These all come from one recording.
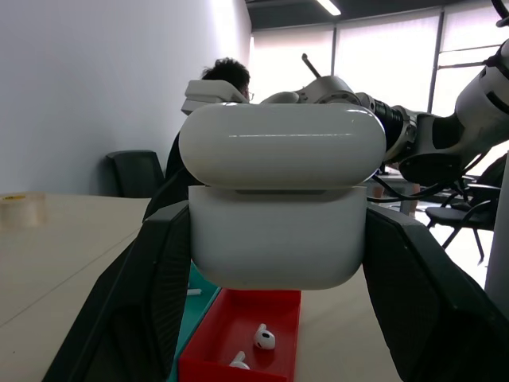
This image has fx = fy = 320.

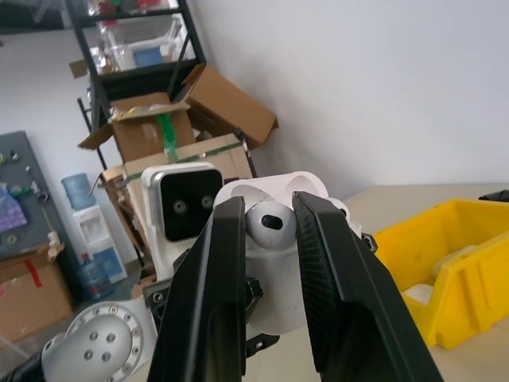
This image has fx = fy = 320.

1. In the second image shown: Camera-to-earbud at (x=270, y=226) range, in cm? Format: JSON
{"estimate_cm": 9.7}
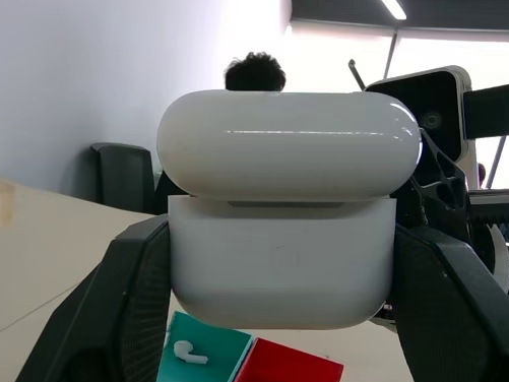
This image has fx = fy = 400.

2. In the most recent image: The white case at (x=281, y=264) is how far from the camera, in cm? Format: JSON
{"estimate_cm": 8.6}
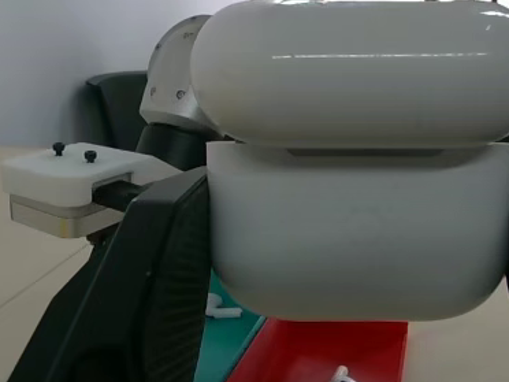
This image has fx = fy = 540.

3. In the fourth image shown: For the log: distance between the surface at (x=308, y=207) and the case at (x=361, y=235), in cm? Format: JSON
{"estimate_cm": 1.0}
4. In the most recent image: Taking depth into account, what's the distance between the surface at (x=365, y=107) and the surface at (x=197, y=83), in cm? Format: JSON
{"estimate_cm": 2.5}
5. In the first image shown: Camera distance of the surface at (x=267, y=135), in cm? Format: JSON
{"estimate_cm": 7.7}
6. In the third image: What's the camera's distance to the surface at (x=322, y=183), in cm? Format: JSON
{"estimate_cm": 7.9}
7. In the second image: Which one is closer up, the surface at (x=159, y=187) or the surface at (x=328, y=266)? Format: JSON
{"estimate": "surface at (x=328, y=266)"}
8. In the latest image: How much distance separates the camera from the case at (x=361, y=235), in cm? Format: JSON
{"estimate_cm": 8.5}
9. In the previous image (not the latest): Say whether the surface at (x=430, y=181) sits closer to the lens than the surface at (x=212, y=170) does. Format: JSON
{"estimate": false}
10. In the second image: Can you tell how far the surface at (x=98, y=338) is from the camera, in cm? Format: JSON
{"estimate_cm": 20.1}
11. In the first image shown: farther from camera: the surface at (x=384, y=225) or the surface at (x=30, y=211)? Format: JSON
{"estimate": "surface at (x=30, y=211)"}
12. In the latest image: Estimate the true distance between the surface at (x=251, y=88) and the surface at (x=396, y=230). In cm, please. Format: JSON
{"estimate_cm": 3.2}
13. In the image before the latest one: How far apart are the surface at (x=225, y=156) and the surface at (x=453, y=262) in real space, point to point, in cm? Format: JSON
{"estimate_cm": 4.5}
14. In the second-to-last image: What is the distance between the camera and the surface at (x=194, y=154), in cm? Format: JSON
{"estimate_cm": 7.7}
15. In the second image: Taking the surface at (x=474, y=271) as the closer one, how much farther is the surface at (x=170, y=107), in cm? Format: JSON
{"estimate_cm": 71.5}
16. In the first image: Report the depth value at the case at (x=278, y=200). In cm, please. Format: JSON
{"estimate_cm": 8.7}
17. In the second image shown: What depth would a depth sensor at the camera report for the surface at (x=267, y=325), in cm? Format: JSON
{"estimate_cm": 10.8}
